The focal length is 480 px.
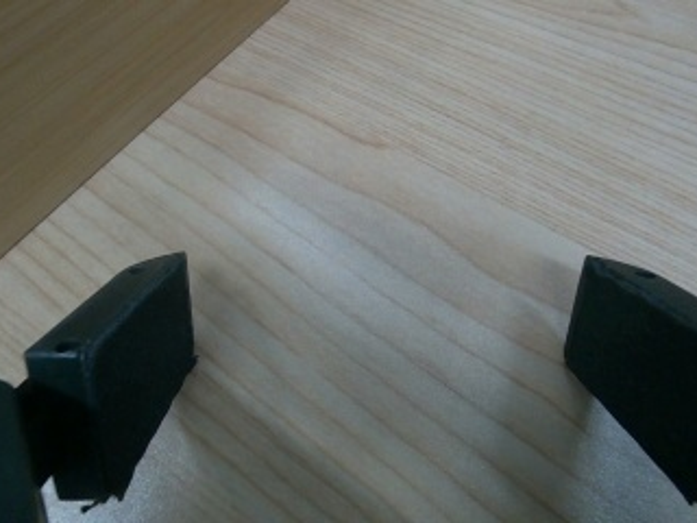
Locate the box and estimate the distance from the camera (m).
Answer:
(3,131), 0.109 m

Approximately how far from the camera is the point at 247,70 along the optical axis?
0.493 ft

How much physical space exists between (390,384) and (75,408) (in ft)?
0.209

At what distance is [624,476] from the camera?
9.6 cm

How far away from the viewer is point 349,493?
3.74 inches

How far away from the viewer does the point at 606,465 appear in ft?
0.318

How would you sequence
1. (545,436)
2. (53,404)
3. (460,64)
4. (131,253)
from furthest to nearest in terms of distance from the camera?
(460,64), (131,253), (545,436), (53,404)

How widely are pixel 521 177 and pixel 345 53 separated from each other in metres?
0.070

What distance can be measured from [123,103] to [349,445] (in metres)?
0.110

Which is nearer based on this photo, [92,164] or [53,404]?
[53,404]

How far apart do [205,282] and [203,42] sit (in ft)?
0.256

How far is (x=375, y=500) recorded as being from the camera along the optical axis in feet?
0.309

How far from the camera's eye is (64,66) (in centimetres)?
11.4

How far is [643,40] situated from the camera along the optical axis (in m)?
0.154

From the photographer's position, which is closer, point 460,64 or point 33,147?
point 33,147

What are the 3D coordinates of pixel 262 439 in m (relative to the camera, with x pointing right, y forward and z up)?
(-0.018, 0.100, -0.038)

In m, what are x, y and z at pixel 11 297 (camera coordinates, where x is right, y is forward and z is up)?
(-0.085, 0.116, -0.009)

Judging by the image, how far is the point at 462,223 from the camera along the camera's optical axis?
0.406ft
